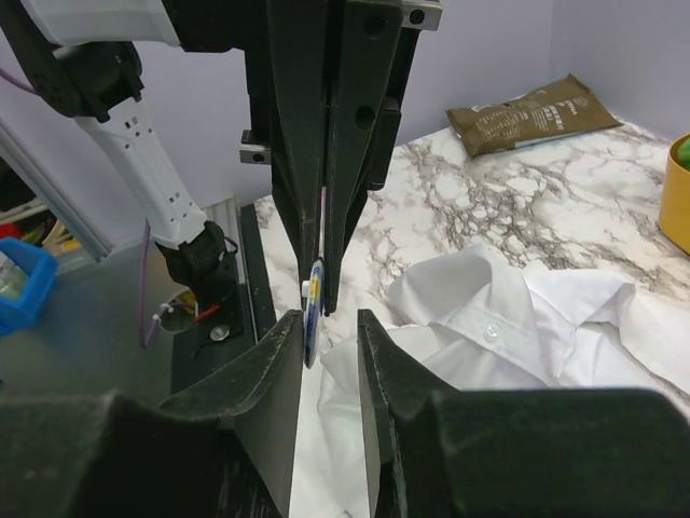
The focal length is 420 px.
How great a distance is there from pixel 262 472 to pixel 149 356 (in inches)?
25.50

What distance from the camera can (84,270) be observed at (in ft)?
2.82

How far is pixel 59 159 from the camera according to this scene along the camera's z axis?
2.518ft

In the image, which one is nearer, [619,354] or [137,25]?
[137,25]

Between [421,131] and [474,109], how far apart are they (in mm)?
123

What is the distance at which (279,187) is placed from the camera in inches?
8.62

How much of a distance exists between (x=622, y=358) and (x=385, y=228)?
390mm

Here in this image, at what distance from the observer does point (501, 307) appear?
1.111 feet

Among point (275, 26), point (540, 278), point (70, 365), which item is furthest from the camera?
point (70, 365)

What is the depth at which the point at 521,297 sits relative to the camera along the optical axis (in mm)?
337

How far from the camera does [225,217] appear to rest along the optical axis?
87.2 centimetres

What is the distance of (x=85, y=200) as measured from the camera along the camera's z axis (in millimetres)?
827

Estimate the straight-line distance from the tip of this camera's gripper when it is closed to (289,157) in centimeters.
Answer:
6.8

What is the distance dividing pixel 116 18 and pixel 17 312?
0.64 metres

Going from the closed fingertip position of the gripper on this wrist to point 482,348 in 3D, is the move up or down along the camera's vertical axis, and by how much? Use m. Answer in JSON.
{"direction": "down", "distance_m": 0.050}

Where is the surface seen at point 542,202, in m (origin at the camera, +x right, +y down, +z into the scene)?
(0.310, -0.093, 0.669)

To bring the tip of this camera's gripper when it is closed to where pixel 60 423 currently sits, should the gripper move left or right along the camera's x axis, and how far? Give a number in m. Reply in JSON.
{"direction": "left", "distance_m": 0.016}

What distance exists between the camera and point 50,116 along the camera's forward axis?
724 mm

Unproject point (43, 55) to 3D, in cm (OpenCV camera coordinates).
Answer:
(-27.2, -18.3, 37.4)

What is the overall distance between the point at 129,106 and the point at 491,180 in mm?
565

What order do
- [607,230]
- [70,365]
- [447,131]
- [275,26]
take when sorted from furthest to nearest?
1. [447,131]
2. [70,365]
3. [607,230]
4. [275,26]

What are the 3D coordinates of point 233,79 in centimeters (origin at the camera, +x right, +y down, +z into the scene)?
(-20.9, -33.2, 77.0)

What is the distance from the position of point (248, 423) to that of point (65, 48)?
458 mm

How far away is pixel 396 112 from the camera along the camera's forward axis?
199 mm

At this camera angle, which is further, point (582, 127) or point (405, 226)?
point (582, 127)

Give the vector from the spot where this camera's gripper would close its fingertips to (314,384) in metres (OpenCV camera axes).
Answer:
(-0.035, 0.132, 0.373)

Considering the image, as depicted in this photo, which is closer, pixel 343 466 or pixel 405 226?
pixel 343 466
